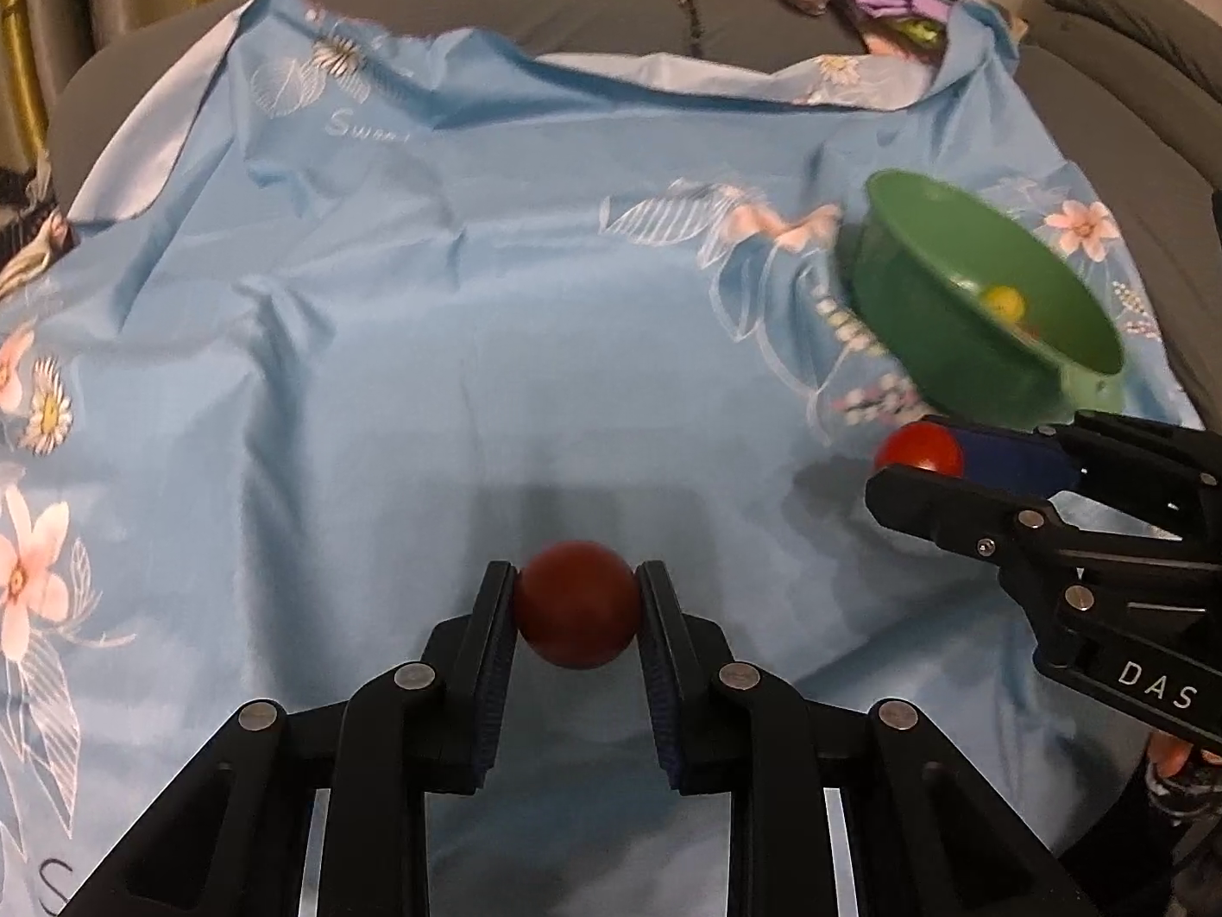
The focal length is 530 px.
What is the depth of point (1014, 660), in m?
0.135
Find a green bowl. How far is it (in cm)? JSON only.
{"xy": [912, 298], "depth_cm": 22.8}
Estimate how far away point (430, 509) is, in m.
0.198
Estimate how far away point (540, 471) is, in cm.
21.3
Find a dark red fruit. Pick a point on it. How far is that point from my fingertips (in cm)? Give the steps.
Where the fingertips would meet: at (580, 578), depth ≈ 13.1 cm
Dark red fruit: at (577, 604), depth ≈ 10.2 cm
Forward = object depth − fingertip depth = 10.2 − 13.1 = -2.9 cm
Right of the fingertips ≈ 0.0 cm
Down from the fingertips ≈ -0.2 cm
Distance = √(forward² + right² + down²) = √((-2.9)² + 0.0² + (-0.2)²) = 2.9 cm
